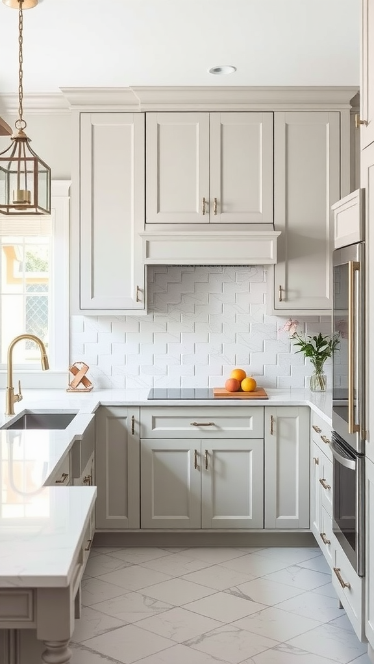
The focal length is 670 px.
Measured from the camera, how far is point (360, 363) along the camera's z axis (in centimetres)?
262

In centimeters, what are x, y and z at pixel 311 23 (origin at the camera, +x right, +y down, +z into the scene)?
(58, -144, 315)

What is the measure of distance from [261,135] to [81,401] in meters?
1.96

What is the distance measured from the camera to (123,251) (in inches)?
165

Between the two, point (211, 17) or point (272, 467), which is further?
point (272, 467)

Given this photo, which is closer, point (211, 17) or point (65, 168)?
point (211, 17)

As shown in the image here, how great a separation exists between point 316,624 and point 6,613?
2006 millimetres

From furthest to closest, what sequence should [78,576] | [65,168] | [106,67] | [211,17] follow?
[65,168], [106,67], [211,17], [78,576]

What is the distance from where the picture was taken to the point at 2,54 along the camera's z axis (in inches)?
140

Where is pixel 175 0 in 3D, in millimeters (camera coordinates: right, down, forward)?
(-49, -1436, 2916)

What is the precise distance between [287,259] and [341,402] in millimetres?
1473

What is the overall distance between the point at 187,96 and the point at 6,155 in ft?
4.04

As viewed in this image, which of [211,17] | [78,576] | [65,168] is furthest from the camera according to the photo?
[65,168]

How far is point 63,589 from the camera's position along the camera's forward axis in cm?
146

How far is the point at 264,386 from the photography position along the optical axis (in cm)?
455

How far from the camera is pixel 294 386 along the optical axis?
4547 millimetres

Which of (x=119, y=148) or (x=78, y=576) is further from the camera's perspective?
(x=119, y=148)

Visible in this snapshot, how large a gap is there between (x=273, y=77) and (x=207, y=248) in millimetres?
1064

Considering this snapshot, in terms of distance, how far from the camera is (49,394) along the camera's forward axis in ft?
14.0

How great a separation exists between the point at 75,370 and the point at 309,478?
1.63 meters

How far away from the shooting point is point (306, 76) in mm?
3932

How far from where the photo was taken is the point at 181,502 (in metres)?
4.01

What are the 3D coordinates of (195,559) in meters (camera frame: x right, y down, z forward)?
(0.05, 1.31, 3.87)
